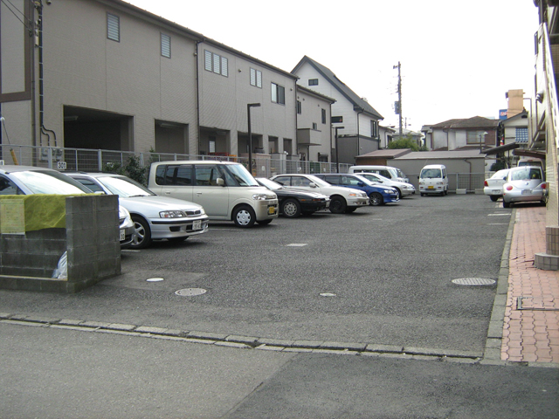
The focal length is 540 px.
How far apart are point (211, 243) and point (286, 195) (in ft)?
23.4

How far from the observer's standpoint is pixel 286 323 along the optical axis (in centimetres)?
583

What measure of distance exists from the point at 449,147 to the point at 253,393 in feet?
237

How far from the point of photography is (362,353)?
15.8 feet

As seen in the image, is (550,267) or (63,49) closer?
(550,267)

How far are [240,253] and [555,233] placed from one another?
5545 millimetres

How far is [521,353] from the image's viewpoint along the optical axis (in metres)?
4.60

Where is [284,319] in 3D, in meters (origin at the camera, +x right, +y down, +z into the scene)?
(0.05, 1.23, 6.00)

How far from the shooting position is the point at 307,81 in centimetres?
5103

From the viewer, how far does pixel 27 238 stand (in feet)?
25.3

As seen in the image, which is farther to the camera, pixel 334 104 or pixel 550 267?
pixel 334 104

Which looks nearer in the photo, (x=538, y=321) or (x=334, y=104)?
(x=538, y=321)

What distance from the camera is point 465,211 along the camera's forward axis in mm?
20766

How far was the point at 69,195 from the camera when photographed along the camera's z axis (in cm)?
734

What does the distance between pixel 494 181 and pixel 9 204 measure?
2351cm

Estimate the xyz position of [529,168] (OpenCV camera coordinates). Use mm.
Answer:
(10071, -1635, 21594)

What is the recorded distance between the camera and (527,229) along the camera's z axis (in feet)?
43.6

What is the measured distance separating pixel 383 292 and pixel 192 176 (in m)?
9.29

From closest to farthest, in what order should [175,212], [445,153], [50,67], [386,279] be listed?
[386,279] < [175,212] < [50,67] < [445,153]

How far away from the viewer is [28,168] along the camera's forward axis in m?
9.40

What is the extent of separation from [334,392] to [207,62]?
26.2 metres

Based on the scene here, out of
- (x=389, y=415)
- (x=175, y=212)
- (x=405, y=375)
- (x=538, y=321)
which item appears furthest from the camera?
(x=175, y=212)

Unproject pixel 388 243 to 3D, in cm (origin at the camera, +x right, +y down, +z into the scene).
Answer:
(241, 74, 1188)
